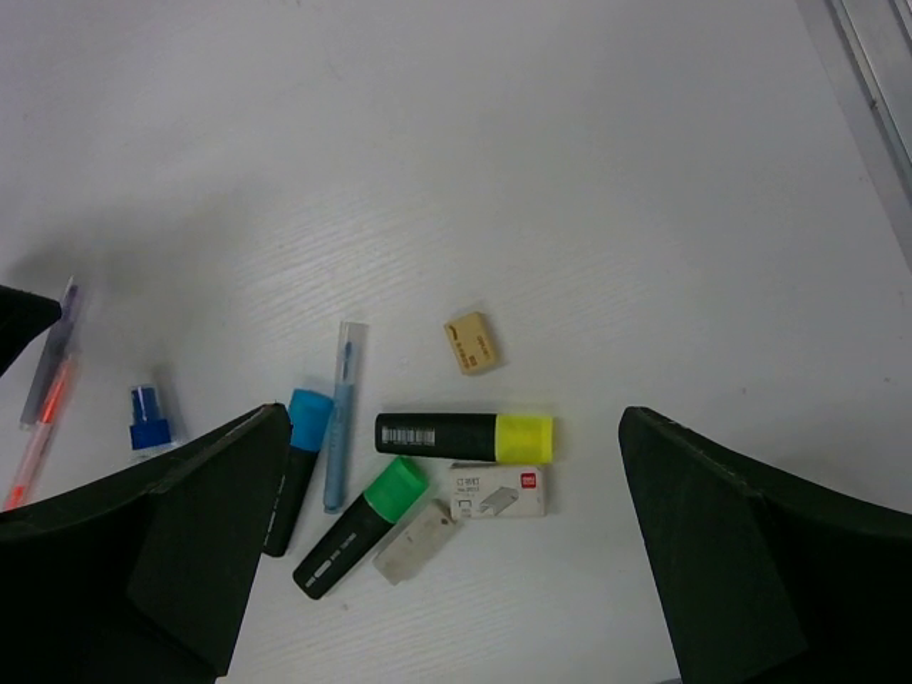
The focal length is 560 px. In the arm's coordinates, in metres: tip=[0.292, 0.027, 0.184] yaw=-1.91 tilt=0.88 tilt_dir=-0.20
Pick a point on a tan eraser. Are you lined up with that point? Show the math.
Tan eraser: at (470, 335)
Going straight down, the gripper lands at: (508, 377)
Offset right in the image ≈ -0.019 m
Offset up in the image ≈ 0.025 m
Image right, in the arm's axes = (cos(yaw), sin(yaw)) = (cos(-1.91), sin(-1.91)) = (-0.333, -0.943)
Image up, in the arm's axes = (-sin(yaw), cos(yaw)) = (0.943, -0.333)
Move = offset right · image right + offset up · image up = -0.019 · (-0.333, -0.943) + 0.025 · (0.943, -0.333) = (0.030, 0.010) m
New position = tip + move = (0.292, 0.027) + (0.030, 0.010) = (0.322, 0.037) m
Distance to move = √(0.030² + 0.010²) = 0.032 m
Lined up (within 0.02 m)? 0.032 ≥ 0.02, so no
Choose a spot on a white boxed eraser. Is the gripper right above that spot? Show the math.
White boxed eraser: at (482, 490)
Going straight down, the gripper lands at: (508, 377)
Offset right in the image ≈ -0.014 m
Offset up in the image ≈ -0.063 m
Image right, in the arm's axes = (cos(yaw), sin(yaw)) = (cos(-1.91), sin(-1.91)) = (-0.333, -0.943)
Image up, in the arm's axes = (-sin(yaw), cos(yaw)) = (0.943, -0.333)
Move = offset right · image right + offset up · image up = -0.014 · (-0.333, -0.943) + (-0.063) · (0.943, -0.333) = (-0.055, 0.034) m
New position = tip + move = (0.292, 0.027) + (-0.055, 0.034) = (0.237, 0.061) m
Distance to move = √((-0.055)² + 0.034²) = 0.065 m
Lined up (within 0.02 m)? 0.065 ≥ 0.02, so no
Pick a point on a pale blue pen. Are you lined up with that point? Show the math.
Pale blue pen: at (352, 334)
Going straight down, the gripper lands at: (508, 377)
Offset right in the image ≈ -0.094 m
Offset up in the image ≈ 0.026 m
Image right, in the arm's axes = (cos(yaw), sin(yaw)) = (cos(-1.91), sin(-1.91)) = (-0.333, -0.943)
Image up, in the arm's axes = (-sin(yaw), cos(yaw)) = (0.943, -0.333)
Move = offset right · image right + offset up · image up = -0.094 · (-0.333, -0.943) + 0.026 · (0.943, -0.333) = (0.056, 0.080) m
New position = tip + move = (0.292, 0.027) + (0.056, 0.080) = (0.348, 0.107) m
Distance to move = √(0.056² + 0.080²) = 0.098 m
Lined up (within 0.02 m)? 0.098 ≥ 0.02, so no
